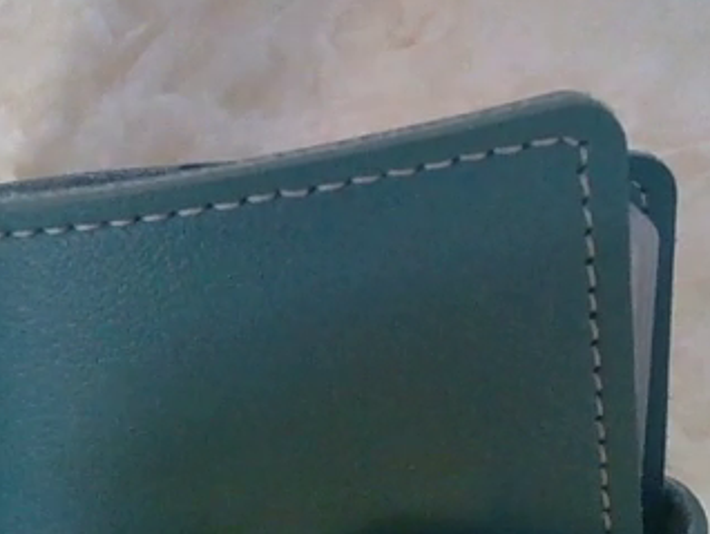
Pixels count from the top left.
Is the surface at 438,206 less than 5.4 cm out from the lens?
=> no
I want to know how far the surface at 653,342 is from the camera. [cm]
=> Somewhere near 9.8 cm.
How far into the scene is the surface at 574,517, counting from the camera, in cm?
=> Approximately 8.5 cm.
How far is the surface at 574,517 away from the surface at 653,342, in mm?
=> My estimate is 24 mm.
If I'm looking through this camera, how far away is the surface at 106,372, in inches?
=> 3.1 in from the camera.
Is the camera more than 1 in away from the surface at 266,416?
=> yes
